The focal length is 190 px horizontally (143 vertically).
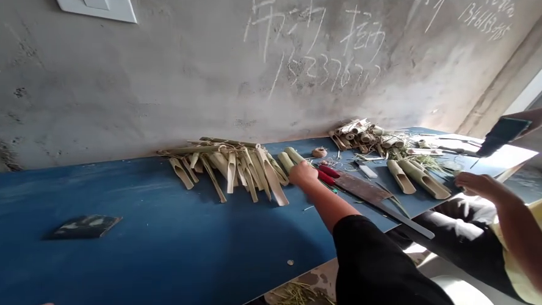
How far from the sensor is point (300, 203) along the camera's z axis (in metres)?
0.413

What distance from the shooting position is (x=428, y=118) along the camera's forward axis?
1.340 m

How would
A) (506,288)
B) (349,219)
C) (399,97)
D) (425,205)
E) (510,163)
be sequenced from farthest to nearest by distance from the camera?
(399,97) > (510,163) > (506,288) > (425,205) > (349,219)

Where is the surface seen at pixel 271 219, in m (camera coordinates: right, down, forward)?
(0.002, 0.176, 0.364)

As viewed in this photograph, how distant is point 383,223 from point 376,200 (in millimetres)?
89

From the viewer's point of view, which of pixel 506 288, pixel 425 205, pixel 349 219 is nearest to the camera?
pixel 349 219

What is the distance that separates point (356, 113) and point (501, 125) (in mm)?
572

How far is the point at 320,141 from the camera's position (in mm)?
874

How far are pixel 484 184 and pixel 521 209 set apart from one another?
0.097 metres

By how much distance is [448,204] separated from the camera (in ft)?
2.857

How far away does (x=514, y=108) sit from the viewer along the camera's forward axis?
4.123 ft

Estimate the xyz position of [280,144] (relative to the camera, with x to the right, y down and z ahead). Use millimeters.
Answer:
(43, -39, 819)

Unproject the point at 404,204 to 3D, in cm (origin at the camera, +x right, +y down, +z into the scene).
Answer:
(32.7, 16.8, 41.7)

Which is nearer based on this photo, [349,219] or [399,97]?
[349,219]

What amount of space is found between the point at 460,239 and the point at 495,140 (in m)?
0.464

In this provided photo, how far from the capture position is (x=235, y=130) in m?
0.761

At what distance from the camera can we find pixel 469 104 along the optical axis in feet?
4.759

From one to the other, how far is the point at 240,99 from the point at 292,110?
0.218m

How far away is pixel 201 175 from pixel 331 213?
0.369 meters

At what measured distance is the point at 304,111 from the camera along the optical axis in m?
0.838

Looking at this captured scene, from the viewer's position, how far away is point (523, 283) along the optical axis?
17.85 inches

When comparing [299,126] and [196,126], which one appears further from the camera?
[299,126]

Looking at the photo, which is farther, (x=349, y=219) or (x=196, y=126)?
(x=196, y=126)
